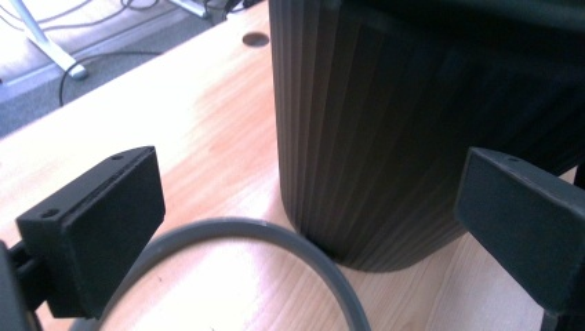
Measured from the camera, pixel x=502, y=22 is 9.0 cm away.
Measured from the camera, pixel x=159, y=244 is 29.1 cm away.
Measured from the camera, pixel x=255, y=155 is 38.2 cm away.
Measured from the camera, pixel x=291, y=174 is 24.4 cm away.
